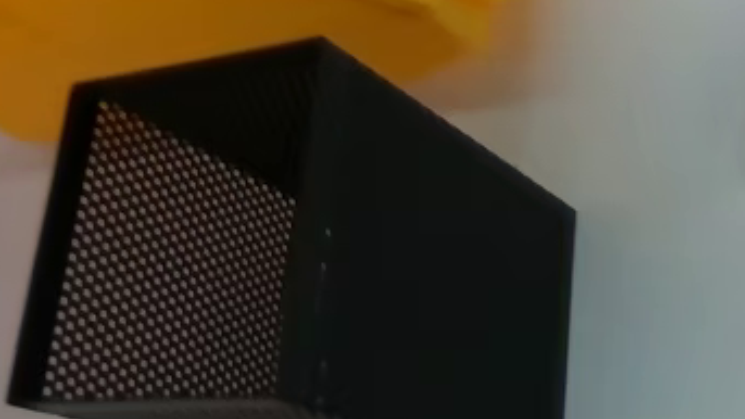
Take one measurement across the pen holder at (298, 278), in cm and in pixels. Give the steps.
True size ≈ 12.6 cm
Opposite edges: (50, 201), (569, 312)
Size in pixels = √((569 - 50)² + (312 - 201)²) = 531 px
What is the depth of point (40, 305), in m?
0.278
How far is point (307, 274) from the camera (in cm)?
24.3
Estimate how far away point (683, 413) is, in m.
0.310
